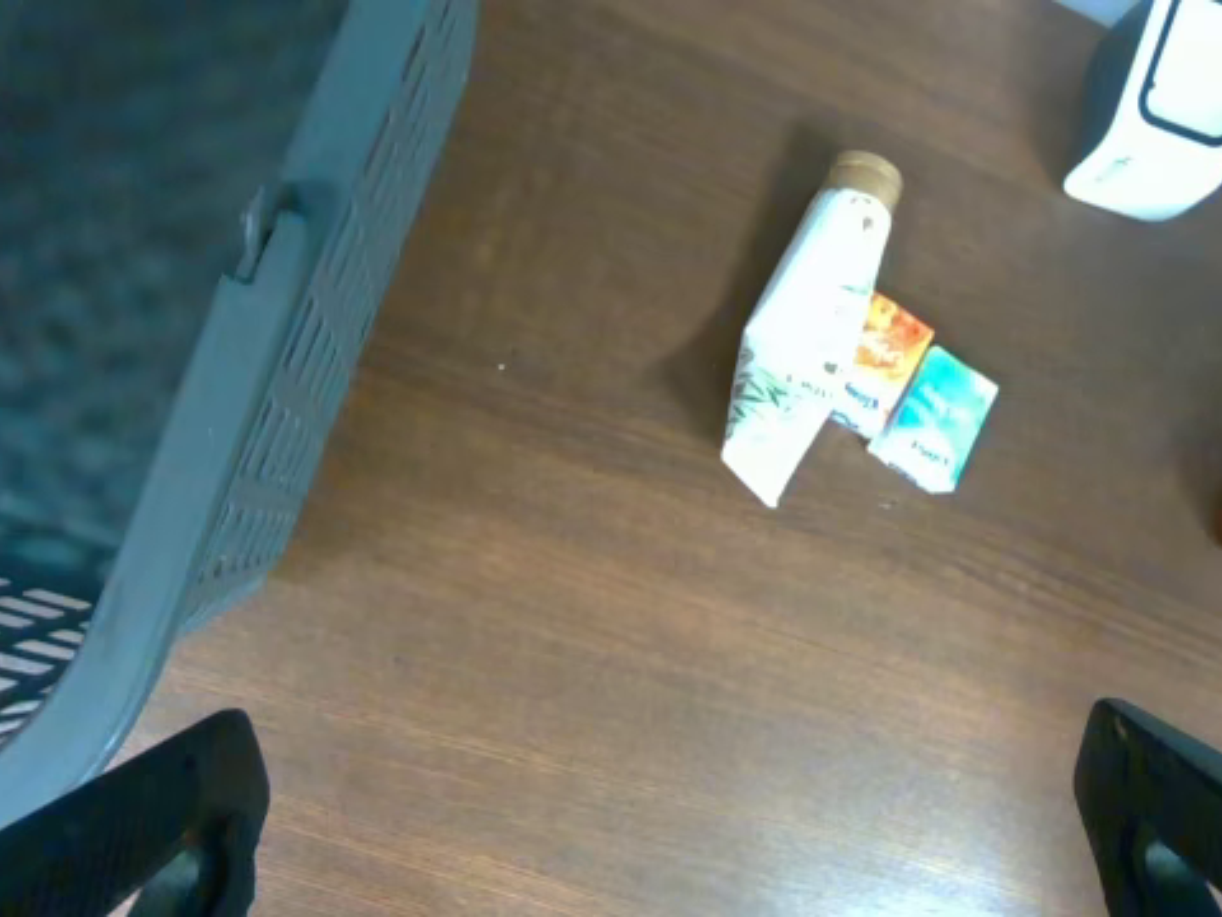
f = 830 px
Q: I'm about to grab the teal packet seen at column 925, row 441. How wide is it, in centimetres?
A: Roughly 4.8cm.
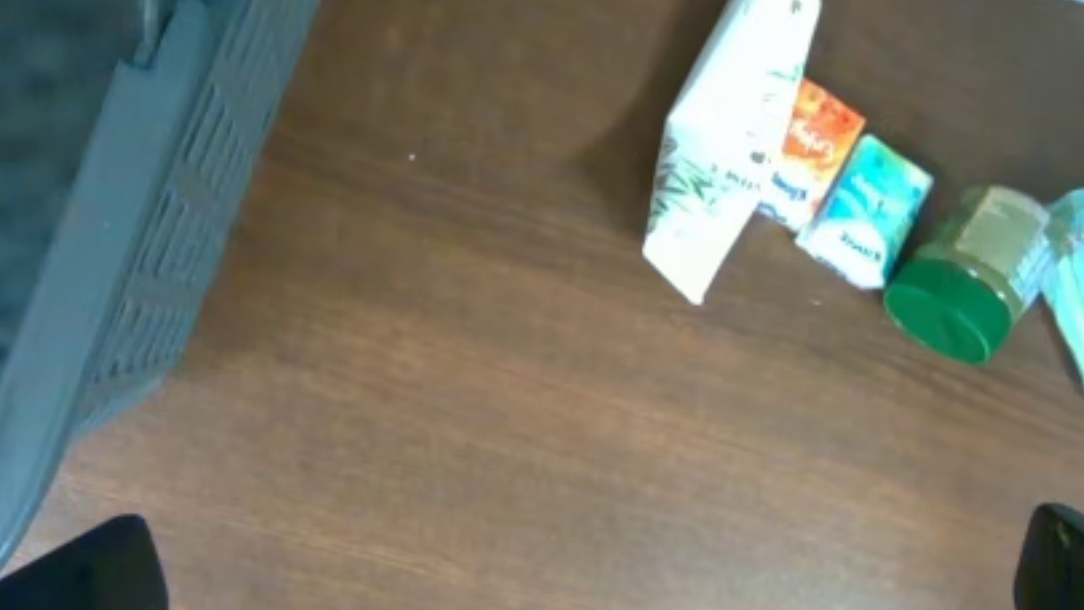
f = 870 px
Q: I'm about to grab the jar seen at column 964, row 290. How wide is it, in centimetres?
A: Roughly 6.2cm.
